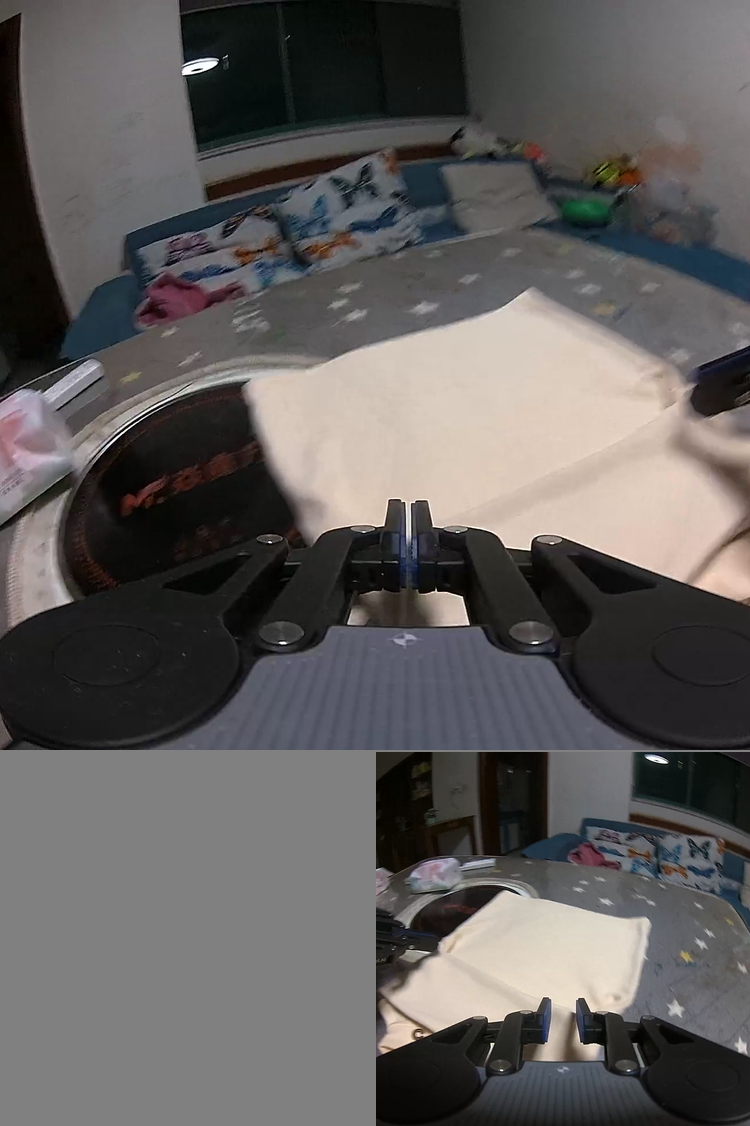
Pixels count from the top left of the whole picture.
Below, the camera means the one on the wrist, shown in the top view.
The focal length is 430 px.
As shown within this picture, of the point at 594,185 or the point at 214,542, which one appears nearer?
the point at 214,542

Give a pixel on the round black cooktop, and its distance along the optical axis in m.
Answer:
(173, 491), 0.260 m

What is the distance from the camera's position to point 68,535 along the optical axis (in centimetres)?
22.9

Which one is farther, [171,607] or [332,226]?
[332,226]

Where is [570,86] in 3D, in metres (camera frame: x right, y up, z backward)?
(1.134, 1.792, -1.978)

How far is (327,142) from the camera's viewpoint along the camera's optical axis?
229.2 centimetres

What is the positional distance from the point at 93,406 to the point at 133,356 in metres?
0.100

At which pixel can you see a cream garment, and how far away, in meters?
[462,415], 0.274 meters

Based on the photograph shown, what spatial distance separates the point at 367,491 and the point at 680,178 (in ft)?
7.782

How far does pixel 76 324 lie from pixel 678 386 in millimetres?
1415

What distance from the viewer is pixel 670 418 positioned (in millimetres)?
214

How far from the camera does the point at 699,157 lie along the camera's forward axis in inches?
57.90

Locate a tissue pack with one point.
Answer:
(6, 455)

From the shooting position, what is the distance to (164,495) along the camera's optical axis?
257mm

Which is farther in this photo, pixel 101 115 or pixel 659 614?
pixel 101 115

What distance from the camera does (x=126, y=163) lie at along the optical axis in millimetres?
1504

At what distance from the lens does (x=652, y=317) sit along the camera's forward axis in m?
0.372

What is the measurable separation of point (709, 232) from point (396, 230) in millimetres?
1580

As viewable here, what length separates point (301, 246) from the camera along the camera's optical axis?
70.37 inches

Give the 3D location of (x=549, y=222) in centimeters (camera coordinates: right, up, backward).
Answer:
(89.2, 81.4, -201.6)
